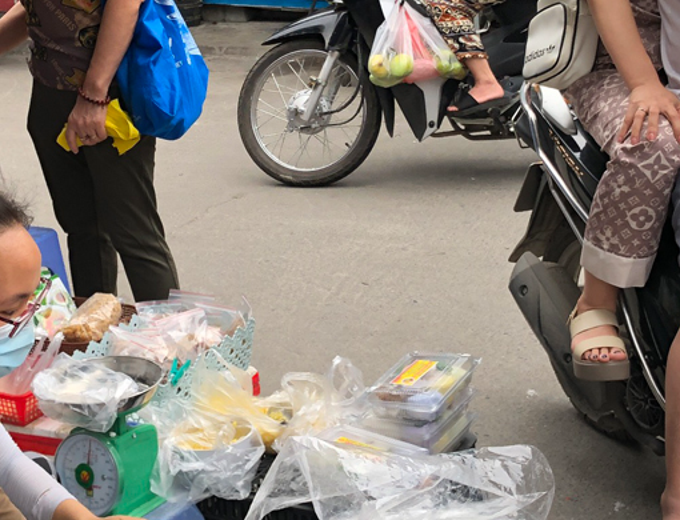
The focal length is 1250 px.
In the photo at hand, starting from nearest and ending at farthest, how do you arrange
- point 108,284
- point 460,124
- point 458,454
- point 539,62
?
point 458,454 < point 539,62 < point 108,284 < point 460,124

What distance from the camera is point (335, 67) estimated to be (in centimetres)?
559

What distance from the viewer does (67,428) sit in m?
2.71

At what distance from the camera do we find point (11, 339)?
1892 millimetres

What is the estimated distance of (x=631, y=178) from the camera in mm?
2656

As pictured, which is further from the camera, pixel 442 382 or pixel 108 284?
pixel 108 284

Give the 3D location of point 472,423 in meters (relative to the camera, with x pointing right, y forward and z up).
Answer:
(0.35, 3.35, -0.43)

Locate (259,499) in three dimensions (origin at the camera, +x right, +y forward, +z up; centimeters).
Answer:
(-15, 236, -44)

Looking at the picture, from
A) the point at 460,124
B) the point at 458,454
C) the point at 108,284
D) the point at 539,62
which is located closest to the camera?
the point at 458,454

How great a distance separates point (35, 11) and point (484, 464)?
5.89 feet

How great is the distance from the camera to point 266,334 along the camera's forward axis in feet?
13.8

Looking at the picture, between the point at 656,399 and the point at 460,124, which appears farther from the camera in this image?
the point at 460,124

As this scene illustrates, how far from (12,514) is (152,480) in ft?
2.62

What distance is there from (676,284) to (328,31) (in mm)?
3066

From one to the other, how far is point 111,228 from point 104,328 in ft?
1.64

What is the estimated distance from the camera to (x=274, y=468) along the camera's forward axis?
2.39 m

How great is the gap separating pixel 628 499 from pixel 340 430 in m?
0.88

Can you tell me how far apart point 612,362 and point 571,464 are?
570 millimetres

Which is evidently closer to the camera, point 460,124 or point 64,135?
point 64,135

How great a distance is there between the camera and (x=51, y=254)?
3448mm

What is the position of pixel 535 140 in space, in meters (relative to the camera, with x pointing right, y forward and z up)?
(0.50, 3.16, 0.30)

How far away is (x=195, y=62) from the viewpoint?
3466mm

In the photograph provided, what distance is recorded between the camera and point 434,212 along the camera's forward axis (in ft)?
17.6
